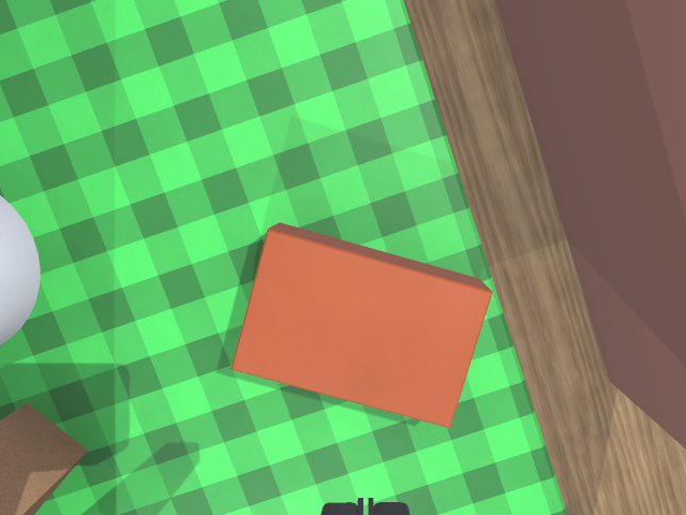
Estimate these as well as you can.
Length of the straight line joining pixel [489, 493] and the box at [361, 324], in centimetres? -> 13 cm
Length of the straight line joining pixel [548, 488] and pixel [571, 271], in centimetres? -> 87 cm
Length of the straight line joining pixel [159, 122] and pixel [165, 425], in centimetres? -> 15 cm
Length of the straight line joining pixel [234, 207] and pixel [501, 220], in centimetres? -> 88 cm
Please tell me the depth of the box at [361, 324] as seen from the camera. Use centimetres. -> 28 cm
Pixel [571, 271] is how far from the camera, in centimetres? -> 113 cm
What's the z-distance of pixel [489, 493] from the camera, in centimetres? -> 33 cm
